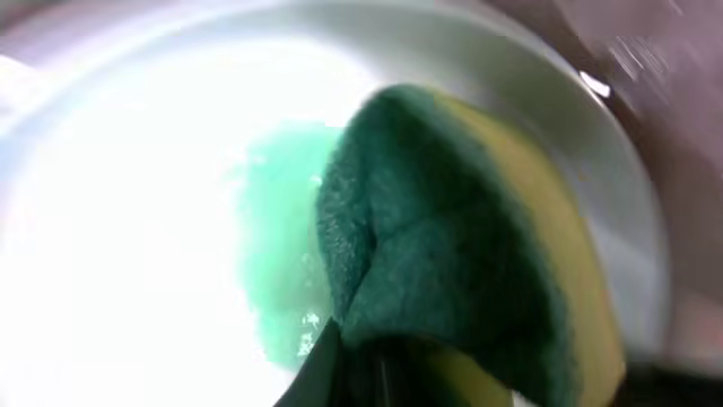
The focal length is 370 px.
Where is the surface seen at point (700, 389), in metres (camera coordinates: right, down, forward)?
(0.096, 0.053, 0.104)

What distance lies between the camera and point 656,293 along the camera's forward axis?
5.38 inches

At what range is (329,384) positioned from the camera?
62mm

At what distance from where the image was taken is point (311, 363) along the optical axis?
2.70 inches

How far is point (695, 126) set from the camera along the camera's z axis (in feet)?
0.378

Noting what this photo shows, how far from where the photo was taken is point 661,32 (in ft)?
0.341

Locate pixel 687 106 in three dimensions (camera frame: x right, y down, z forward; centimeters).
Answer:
(10.1, -3.0, 11.2)

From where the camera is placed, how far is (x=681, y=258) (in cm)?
13.3

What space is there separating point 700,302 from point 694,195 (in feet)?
0.164

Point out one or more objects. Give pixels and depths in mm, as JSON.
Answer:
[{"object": "sponge", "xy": [452, 260], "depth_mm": 76}]

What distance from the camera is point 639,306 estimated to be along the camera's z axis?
0.453 feet

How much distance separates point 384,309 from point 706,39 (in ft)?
0.407

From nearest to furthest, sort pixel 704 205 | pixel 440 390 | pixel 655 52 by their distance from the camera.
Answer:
pixel 440 390 → pixel 655 52 → pixel 704 205

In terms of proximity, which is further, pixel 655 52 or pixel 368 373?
pixel 655 52

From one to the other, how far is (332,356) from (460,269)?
0.031m

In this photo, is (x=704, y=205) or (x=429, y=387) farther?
(x=704, y=205)

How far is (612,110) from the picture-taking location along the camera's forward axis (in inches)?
4.29

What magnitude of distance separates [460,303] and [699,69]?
4.22 inches
